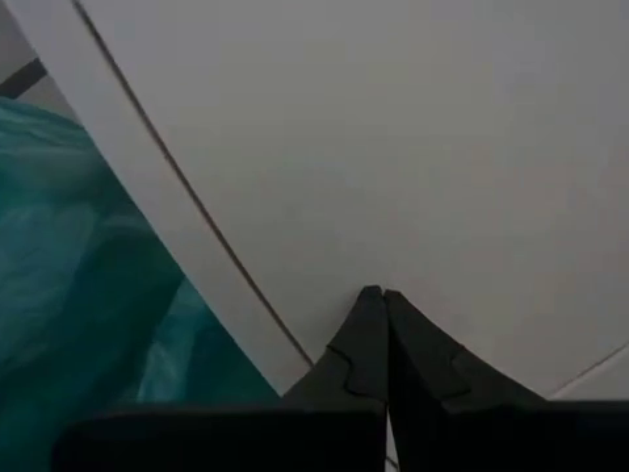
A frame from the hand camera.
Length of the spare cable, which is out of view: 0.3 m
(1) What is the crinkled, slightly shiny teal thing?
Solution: Probably a plastic bag
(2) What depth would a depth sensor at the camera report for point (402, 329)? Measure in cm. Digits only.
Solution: 8.2
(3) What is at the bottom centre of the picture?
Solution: It's a black gripper with its two fingers pointing up and meeting at the tips.
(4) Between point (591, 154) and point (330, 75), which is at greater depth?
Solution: point (591, 154)
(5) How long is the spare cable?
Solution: The spare cable is 0.3 m long.
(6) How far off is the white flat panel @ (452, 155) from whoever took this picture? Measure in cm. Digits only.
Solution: 11.5
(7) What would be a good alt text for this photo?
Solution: A dim close-up of a pale flat surface beside crinkled green plastic, with a dark gripper at the bottom.
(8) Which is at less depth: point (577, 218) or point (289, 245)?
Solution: point (289, 245)
